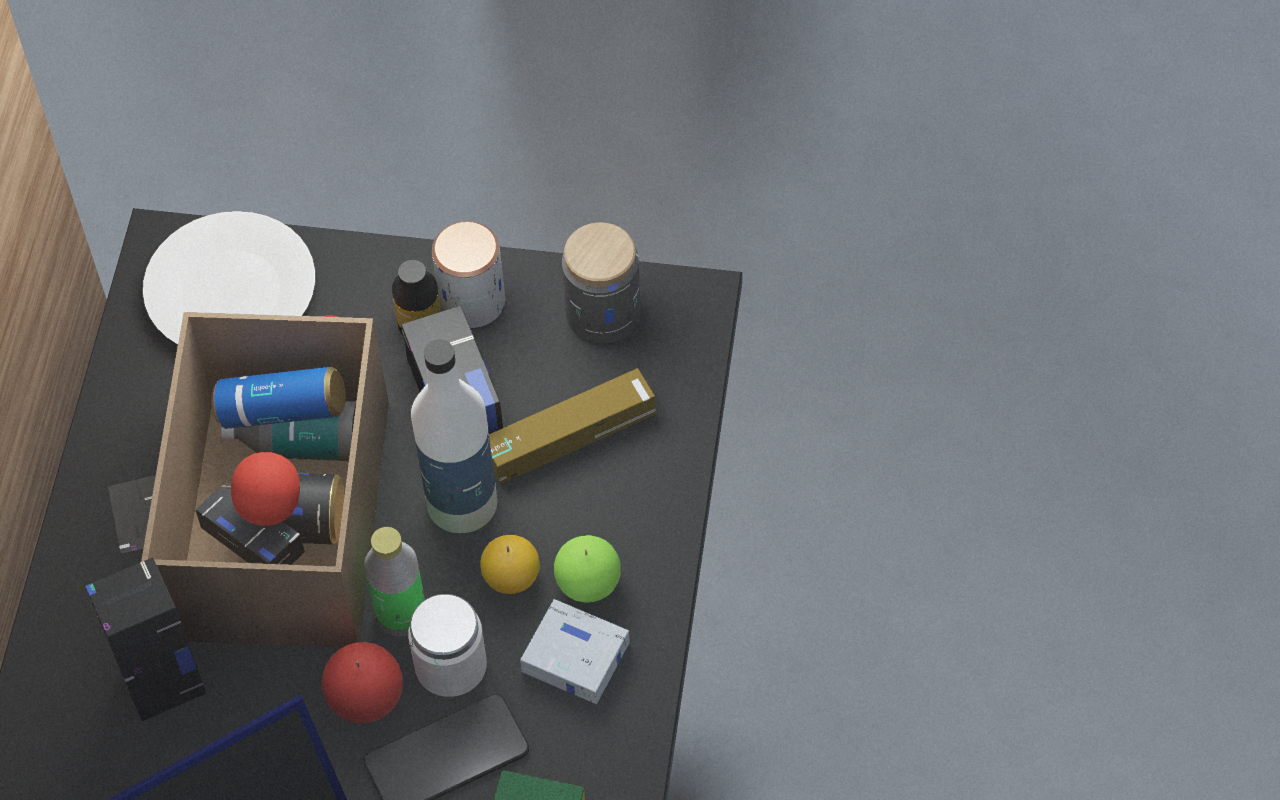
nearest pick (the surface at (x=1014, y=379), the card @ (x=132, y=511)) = The card @ (x=132, y=511)
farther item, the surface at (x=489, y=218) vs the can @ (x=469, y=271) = The surface at (x=489, y=218)
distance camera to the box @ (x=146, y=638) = 2.72 m
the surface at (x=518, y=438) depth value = 2.97 m
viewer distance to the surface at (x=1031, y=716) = 3.58 m
